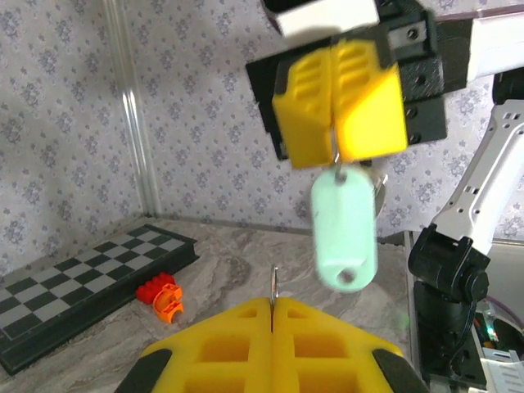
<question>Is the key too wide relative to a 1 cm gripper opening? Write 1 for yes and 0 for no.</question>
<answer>1</answer>
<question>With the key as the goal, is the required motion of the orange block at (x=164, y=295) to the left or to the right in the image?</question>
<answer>right</answer>
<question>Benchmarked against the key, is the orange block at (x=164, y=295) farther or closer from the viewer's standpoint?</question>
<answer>farther</answer>
